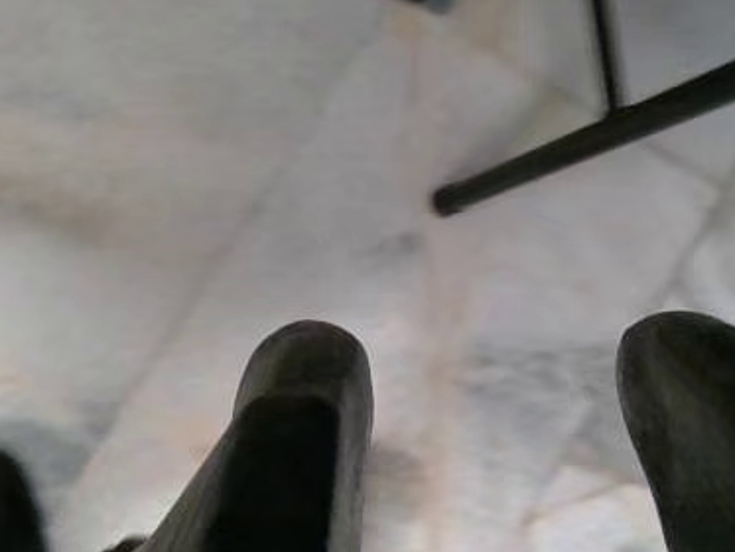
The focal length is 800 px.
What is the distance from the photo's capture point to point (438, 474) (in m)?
0.639

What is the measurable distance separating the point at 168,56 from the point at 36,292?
0.218 meters

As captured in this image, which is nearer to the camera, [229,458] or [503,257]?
[229,458]

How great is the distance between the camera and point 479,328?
0.646 metres

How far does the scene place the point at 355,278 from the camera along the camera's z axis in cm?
64.8

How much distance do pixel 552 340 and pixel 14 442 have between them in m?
0.440

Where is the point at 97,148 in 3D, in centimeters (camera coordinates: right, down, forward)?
(-21.5, -10.1, 63.9)

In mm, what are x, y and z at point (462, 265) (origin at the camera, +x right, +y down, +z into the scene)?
(78, -8, 650)

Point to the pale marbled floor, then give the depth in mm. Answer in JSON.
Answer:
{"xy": [42, 170], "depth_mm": 636}

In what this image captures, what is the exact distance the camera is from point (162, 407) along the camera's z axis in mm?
635

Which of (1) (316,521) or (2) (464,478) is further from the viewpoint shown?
(2) (464,478)

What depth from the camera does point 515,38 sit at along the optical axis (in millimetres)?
653

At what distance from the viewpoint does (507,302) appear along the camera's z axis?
64.8cm

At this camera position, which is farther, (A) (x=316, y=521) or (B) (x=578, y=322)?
(B) (x=578, y=322)

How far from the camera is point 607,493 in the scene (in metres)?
0.639

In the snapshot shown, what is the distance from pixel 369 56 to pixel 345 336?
1.896 ft

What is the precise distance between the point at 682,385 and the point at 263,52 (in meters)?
0.607

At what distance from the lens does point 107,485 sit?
629mm
